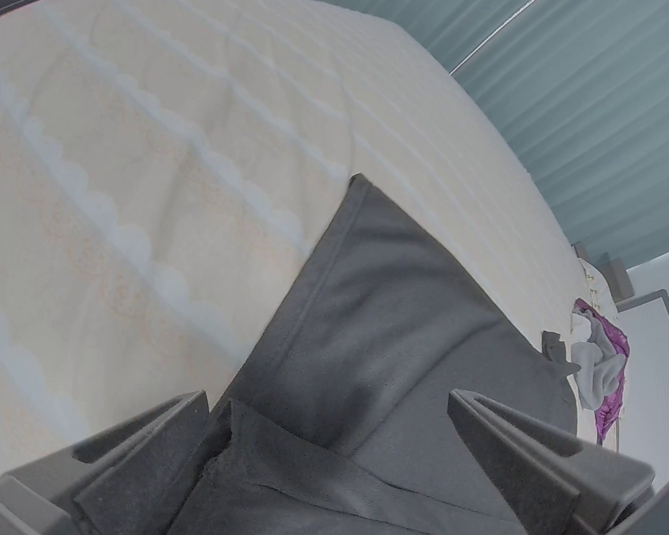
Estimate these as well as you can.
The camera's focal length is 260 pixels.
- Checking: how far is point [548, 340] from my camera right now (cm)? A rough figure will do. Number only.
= 35
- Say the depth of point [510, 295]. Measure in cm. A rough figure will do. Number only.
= 33
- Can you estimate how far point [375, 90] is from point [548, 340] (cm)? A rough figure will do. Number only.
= 48
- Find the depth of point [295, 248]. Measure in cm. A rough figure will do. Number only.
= 16
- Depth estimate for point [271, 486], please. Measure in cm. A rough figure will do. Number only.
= 10
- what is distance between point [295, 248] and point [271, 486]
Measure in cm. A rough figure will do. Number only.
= 13
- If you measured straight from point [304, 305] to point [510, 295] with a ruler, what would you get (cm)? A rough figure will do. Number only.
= 32
